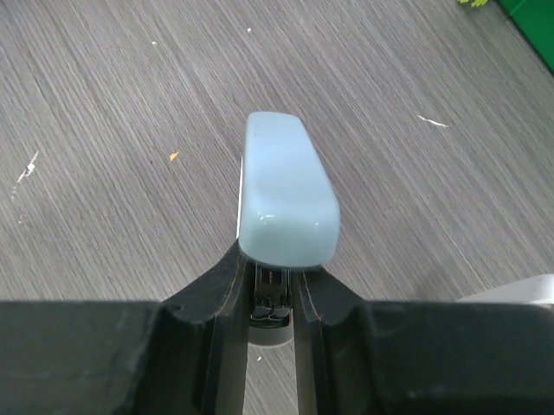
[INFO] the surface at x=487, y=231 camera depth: 9.7 inches.
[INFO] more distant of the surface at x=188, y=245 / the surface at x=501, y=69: The surface at x=501, y=69.
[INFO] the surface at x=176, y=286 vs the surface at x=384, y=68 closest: The surface at x=176, y=286.
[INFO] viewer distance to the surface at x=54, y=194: 8.8 inches.
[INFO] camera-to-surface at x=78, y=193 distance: 8.9 inches.
